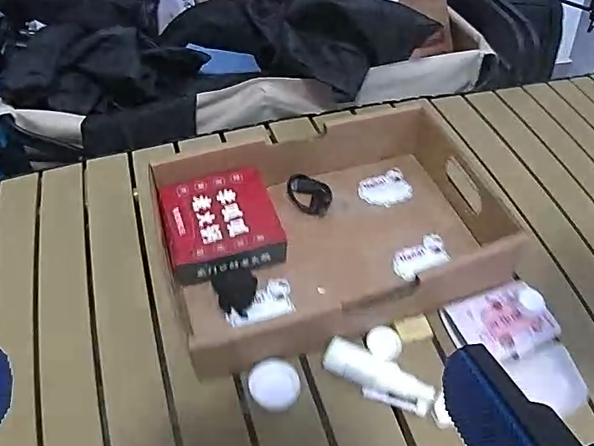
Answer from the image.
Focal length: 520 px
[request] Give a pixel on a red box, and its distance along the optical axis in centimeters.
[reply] x=221, y=219, 49 cm
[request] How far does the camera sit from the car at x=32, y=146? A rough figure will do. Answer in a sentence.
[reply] The camera can't see the car from here.
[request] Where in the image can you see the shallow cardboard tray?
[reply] x=490, y=208
